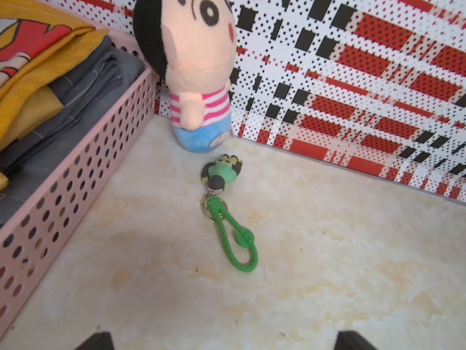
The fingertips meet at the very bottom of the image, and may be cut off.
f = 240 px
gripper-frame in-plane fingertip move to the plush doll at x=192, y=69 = Left 1.2 in / up 3.7 in
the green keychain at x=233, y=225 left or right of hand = Right
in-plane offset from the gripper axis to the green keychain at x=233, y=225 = Right 0.5 in / down 2.2 in
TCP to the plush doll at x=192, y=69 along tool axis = 8.2 in
